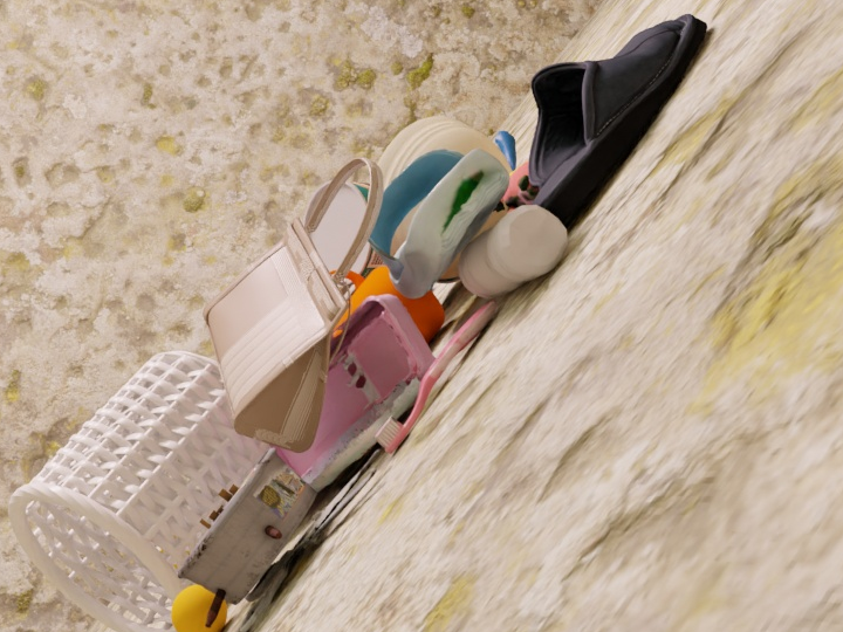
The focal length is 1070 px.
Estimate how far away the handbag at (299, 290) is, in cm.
80.3
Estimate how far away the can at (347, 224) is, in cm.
103.7
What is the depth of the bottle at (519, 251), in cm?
71.4
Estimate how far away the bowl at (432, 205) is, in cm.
95.7
